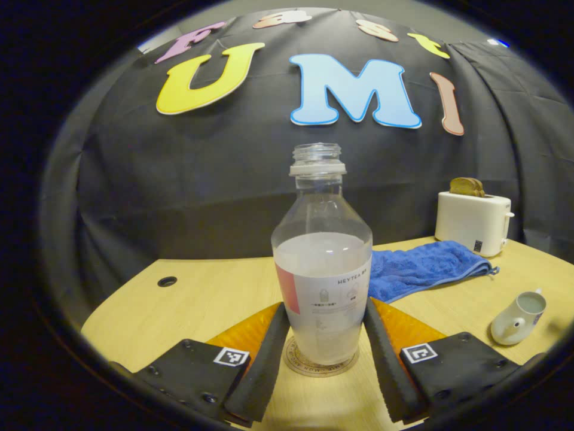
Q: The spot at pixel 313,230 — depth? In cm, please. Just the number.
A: 9.5
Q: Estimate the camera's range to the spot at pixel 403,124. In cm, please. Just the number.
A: 41.2
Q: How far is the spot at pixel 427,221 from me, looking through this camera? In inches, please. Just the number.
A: 19.5
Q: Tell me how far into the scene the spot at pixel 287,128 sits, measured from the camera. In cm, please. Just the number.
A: 42.6
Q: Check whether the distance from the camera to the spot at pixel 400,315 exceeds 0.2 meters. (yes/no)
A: No.
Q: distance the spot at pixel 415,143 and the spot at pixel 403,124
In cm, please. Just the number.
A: 7.6
